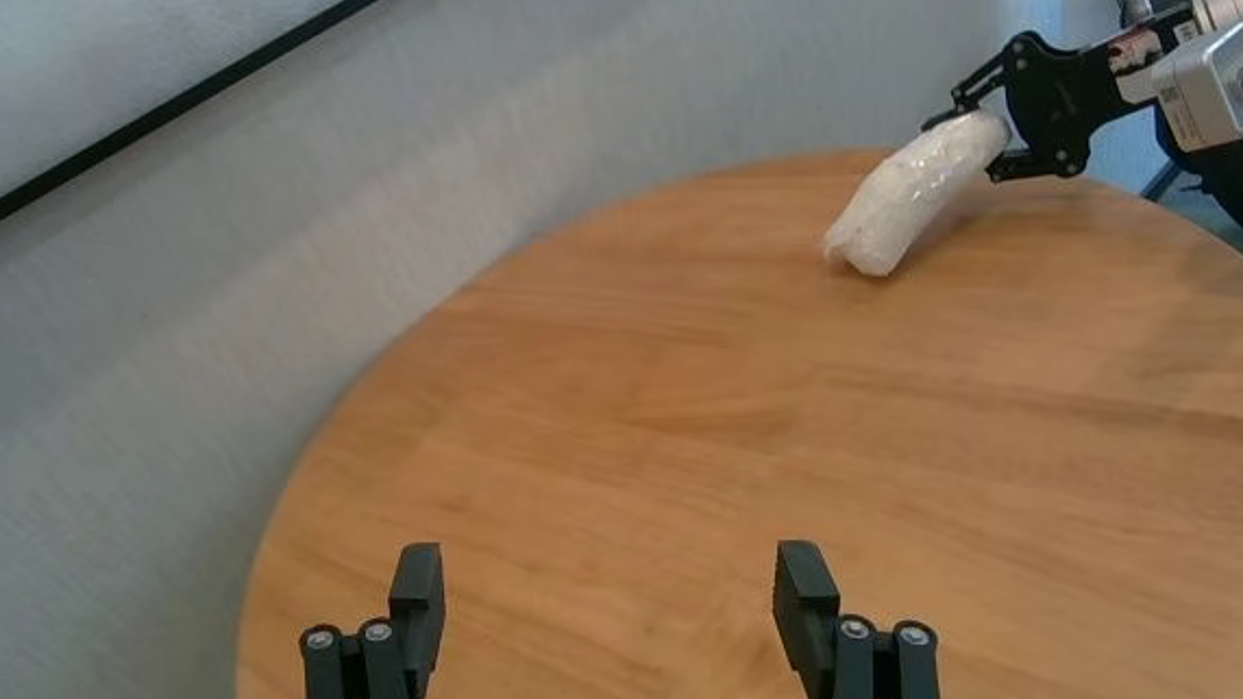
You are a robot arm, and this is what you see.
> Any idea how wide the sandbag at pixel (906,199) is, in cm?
4.6 cm.
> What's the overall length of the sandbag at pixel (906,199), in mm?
126 mm.
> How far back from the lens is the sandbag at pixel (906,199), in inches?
20.2 in.
